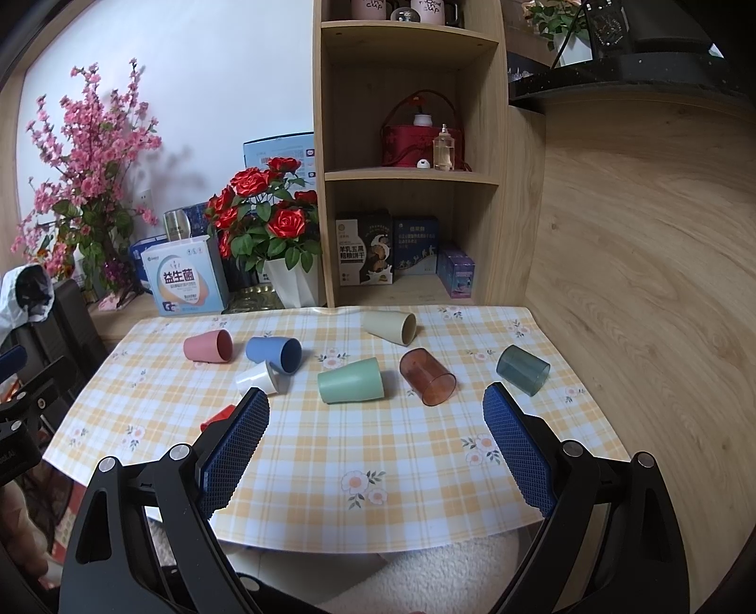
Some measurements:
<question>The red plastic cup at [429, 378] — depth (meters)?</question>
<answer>Depth: 0.455 m.</answer>
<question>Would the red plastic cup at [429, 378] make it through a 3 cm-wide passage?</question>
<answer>no</answer>
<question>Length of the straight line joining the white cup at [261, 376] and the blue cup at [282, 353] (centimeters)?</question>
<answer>roughly 8.3 cm</answer>
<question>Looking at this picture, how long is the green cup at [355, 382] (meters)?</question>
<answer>Estimated 0.104 m.</answer>
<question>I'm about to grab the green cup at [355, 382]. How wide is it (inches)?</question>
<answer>2.5 in</answer>
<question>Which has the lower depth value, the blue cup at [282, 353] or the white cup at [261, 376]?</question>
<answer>Closer: the white cup</answer>
